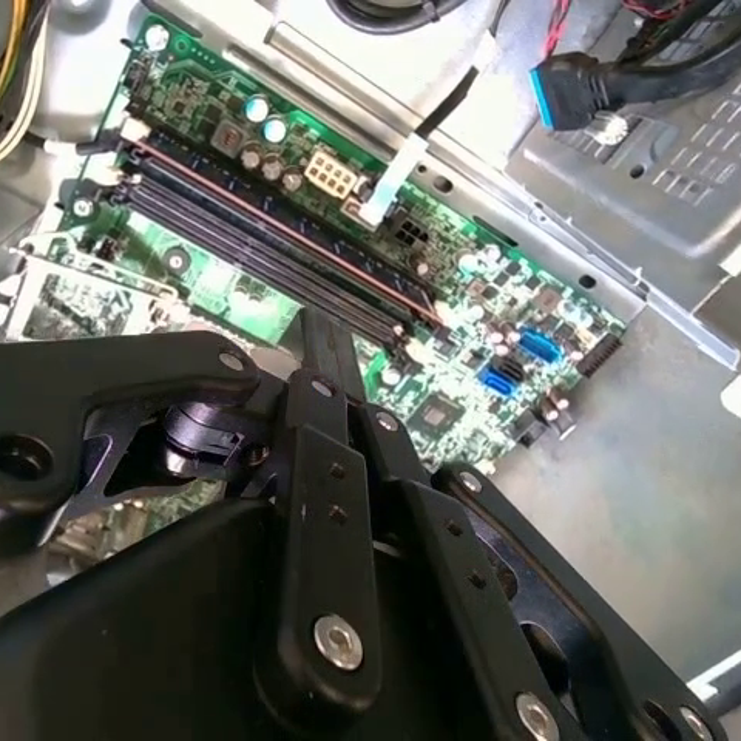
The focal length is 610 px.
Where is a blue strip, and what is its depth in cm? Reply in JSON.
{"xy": [534, 73], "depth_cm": 20.3}
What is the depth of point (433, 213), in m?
0.26
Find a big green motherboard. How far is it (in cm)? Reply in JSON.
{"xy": [253, 253], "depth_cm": 25.8}
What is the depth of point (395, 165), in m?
0.23
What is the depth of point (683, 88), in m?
0.16
